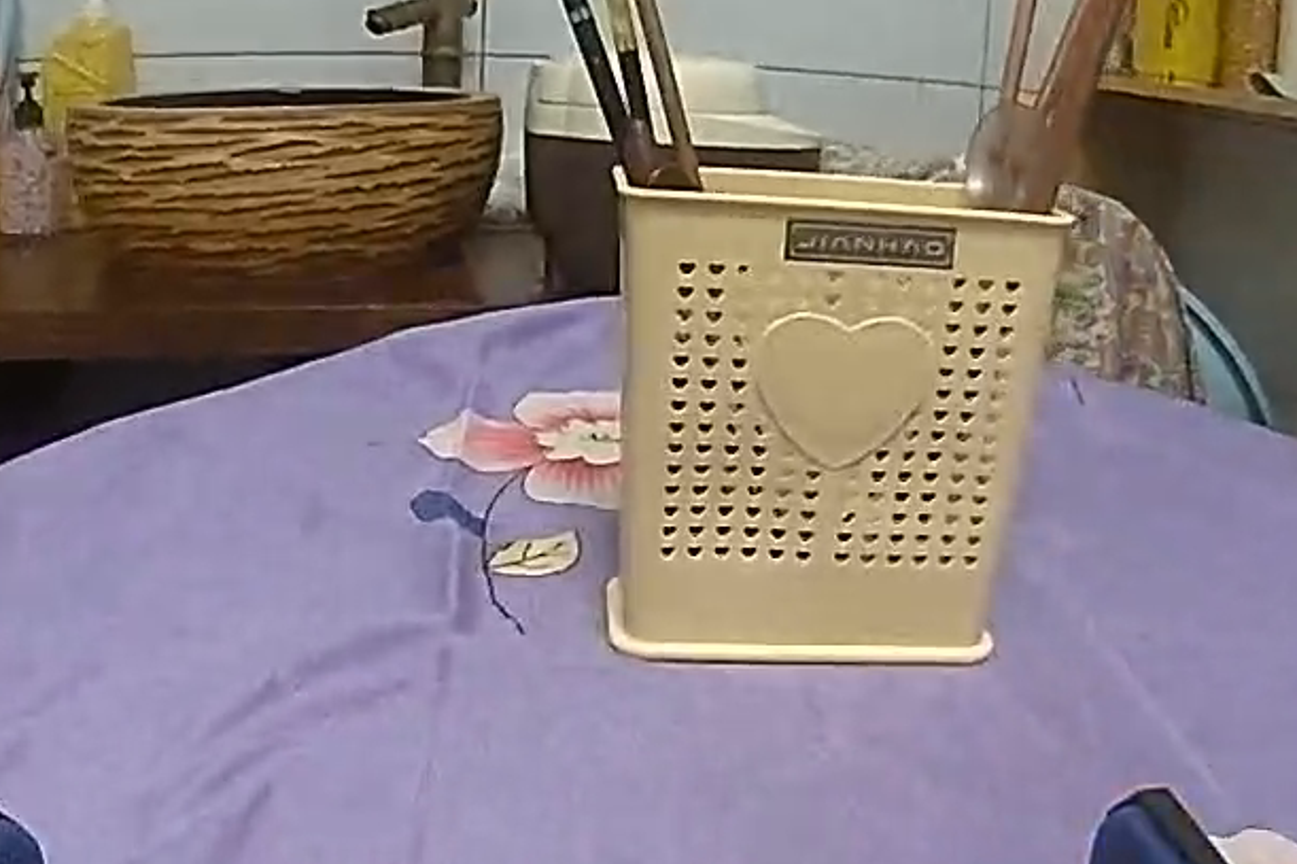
Q: Would the woven basin at [281, 173] be left of centre in a horizontally flipped copy of this image?
A: no
Q: If the woven basin at [281, 173] were nudged toward the picture's centre line, which way would it travel, right or left?
A: right
